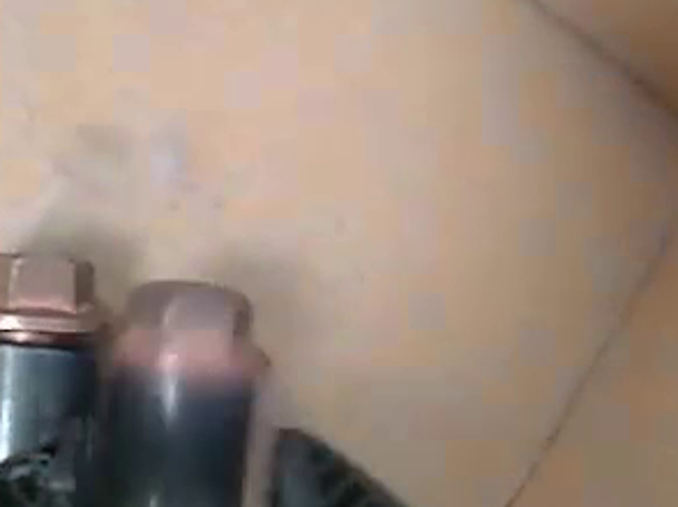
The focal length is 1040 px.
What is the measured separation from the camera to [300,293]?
160 mm

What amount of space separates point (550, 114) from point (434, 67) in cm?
2.1

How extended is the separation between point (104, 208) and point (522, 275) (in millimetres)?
67

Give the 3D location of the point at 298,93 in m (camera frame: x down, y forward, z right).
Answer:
(-0.025, 0.166, -0.006)

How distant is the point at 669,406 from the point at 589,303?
2.4 centimetres

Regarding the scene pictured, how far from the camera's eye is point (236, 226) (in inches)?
6.31

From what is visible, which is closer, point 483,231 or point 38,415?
point 38,415

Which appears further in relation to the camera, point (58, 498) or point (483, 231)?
point (483, 231)

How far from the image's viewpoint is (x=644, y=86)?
0.185 metres

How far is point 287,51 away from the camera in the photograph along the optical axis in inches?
6.53

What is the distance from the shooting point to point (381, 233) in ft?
0.542

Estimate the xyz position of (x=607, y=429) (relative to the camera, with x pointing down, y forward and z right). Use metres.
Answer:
(0.027, 0.166, 0.041)

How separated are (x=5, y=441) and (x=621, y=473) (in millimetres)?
88

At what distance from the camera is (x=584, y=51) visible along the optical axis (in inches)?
7.13

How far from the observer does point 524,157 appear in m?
0.174

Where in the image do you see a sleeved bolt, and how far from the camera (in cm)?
(181, 434), 11.9 cm

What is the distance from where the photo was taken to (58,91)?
15.5 cm
